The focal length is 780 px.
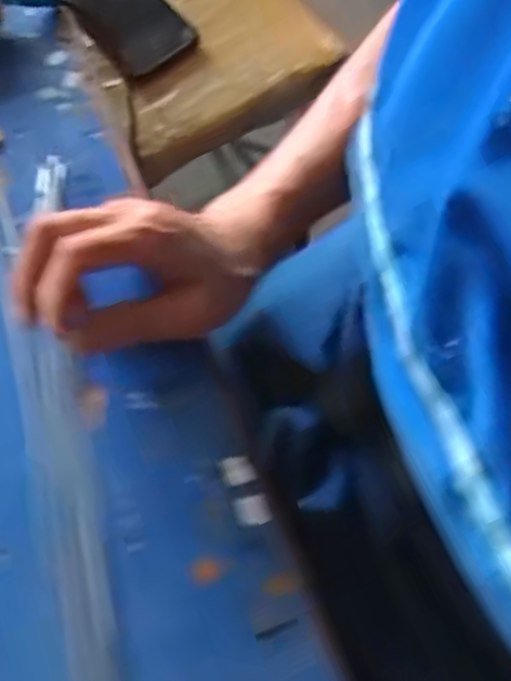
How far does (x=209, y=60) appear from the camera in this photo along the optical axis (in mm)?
719

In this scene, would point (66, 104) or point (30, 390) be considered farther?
point (66, 104)

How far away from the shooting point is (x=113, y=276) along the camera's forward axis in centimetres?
34.2

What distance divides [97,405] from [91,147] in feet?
0.505

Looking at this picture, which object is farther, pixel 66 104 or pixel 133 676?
pixel 66 104

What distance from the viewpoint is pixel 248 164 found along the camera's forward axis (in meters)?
1.193

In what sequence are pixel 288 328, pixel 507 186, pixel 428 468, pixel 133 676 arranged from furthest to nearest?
1. pixel 288 328
2. pixel 133 676
3. pixel 428 468
4. pixel 507 186

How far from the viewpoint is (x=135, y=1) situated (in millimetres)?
745

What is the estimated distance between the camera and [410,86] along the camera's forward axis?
0.936 ft

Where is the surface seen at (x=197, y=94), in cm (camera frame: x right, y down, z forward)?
(-5.5, -23.4, 71.3)

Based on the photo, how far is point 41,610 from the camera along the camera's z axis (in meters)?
0.348

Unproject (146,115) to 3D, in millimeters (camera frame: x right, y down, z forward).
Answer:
(-102, -212, 705)

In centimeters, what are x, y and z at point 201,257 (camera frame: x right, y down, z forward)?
(-2.5, -3.9, 35.9)

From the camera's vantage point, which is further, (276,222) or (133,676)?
(276,222)

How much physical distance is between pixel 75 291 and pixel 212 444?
0.327 ft

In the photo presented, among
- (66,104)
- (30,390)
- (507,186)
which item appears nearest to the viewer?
(507,186)

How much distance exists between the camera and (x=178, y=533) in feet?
1.187

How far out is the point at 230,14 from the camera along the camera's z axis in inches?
29.08

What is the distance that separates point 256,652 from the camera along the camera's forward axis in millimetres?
346

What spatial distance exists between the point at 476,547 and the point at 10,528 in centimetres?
20.4

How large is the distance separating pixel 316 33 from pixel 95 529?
0.554 m

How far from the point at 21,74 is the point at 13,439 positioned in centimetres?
22.9

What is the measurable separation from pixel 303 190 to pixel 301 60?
0.371 metres
